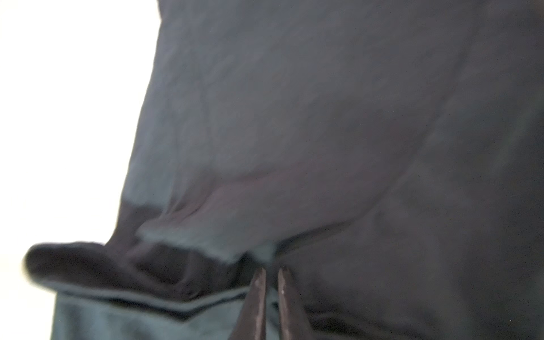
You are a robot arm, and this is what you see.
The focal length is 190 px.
### If I'm looking through this camera, how far away is the black garment near x=294, y=118?
110 mm

### lateral offset of the black garment near x=294, y=118 from the gripper fingers?
right 15 mm

### Gripper frame: the black garment near x=294, y=118's up/down offset from the tool axis?
up 63 mm

